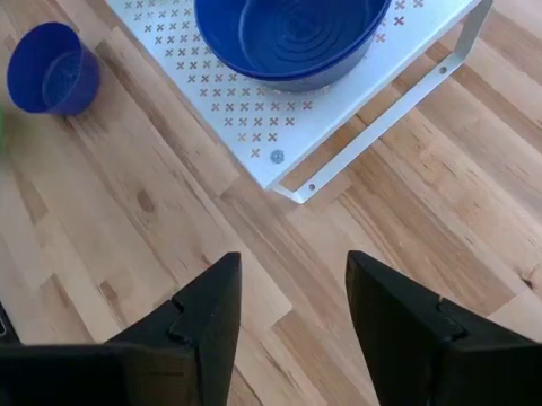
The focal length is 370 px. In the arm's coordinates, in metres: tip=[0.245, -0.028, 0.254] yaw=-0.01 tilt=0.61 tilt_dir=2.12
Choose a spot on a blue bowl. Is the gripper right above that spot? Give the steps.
Blue bowl: pixel (293, 43)
Going straight down, the gripper lands at: (369, 260)
Gap right in the image ≈ -0.033 m
Gap up in the image ≈ 0.149 m
Image right, in the arm's axes = (cos(yaw), sin(yaw)) = (cos(-0.01), sin(-0.01)) = (1.000, -0.010)
Image up, in the arm's axes = (-sin(yaw), cos(yaw)) = (0.010, 1.000)
Move = gap right · image right + gap up · image up = -0.033 · (1.000, -0.010) + 0.149 · (0.010, 1.000) = (-0.032, 0.149) m
Target = tip + move = (0.245, -0.028) + (-0.032, 0.149) = (0.213, 0.121) m
Length of the move = √((-0.032)² + 0.149²) = 0.152 m
Lined up (within 0.02 m)? 0.152 ≥ 0.02, so no
